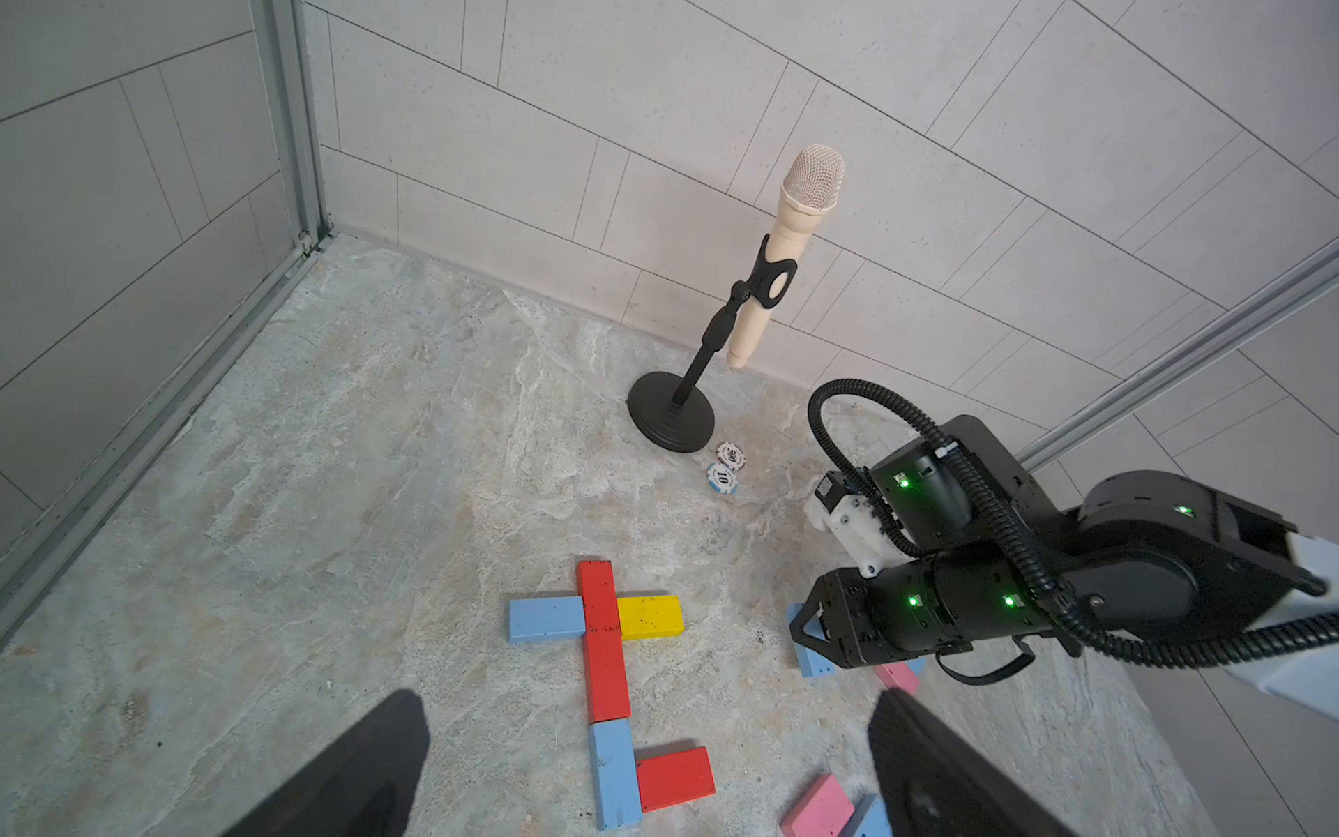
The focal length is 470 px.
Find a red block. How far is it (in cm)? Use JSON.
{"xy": [676, 777], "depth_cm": 34.1}
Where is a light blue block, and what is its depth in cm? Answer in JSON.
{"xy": [816, 664], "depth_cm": 43.9}
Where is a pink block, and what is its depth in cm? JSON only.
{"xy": [825, 809], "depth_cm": 37.0}
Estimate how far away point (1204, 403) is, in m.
0.674
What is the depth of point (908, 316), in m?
0.680
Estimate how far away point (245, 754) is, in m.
0.274
